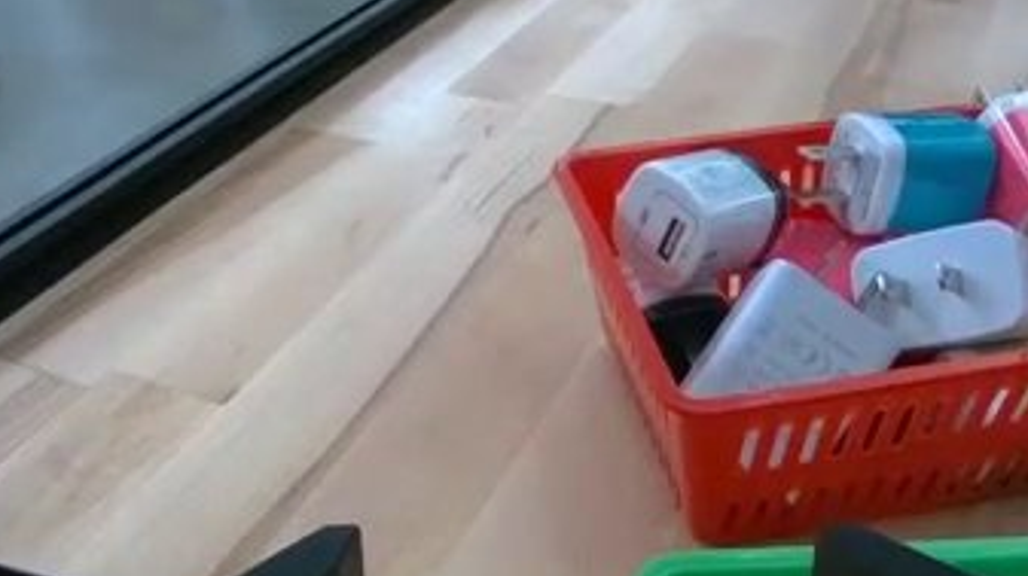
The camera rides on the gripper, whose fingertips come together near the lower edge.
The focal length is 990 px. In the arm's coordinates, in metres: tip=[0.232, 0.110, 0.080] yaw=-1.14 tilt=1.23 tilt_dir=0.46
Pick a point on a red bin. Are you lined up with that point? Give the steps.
Red bin: pixel (956, 315)
Spot straight below the gripper: below the image
Offset right in the image: about 0.093 m
Offset up in the image: about 0.120 m
Image right, in the arm's axes = (cos(yaw), sin(yaw)) = (cos(-1.14), sin(-1.14)) = (0.418, -0.909)
Image up, in the arm's axes = (-sin(yaw), cos(yaw)) = (0.909, 0.418)
Move = offset right * image right + offset up * image up = 0.093 * (0.418, -0.909) + 0.120 * (0.909, 0.418) = (0.148, -0.034) m
New position = tip + move = (0.232, 0.110) + (0.148, -0.034) = (0.380, 0.076) m
Length of the move = sqrt(0.148^2 + (-0.034)^2) = 0.152 m
Lined up (within 0.02 m)? 0.152 >= 0.02, so no
